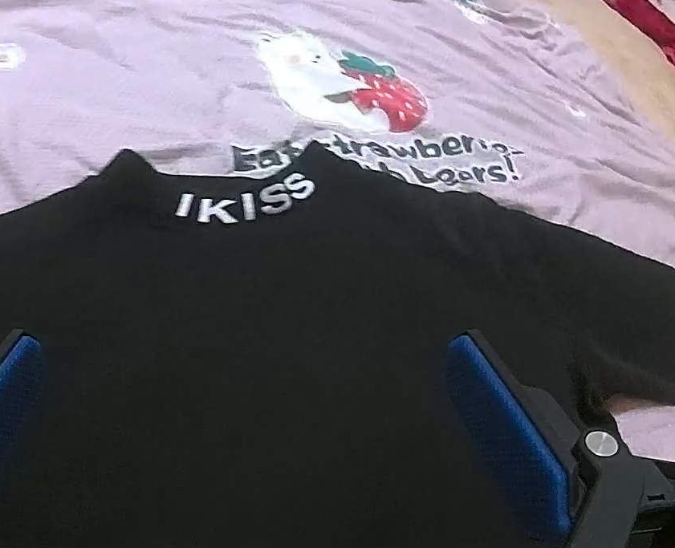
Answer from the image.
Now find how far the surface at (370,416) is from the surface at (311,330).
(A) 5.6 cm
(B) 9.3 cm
A
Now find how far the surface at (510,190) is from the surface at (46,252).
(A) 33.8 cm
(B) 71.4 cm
A
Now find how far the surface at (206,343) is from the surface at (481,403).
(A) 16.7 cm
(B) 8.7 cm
A
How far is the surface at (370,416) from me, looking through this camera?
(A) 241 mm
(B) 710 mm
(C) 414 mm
A
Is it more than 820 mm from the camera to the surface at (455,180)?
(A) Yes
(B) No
B
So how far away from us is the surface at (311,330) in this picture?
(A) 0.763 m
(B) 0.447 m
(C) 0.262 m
C
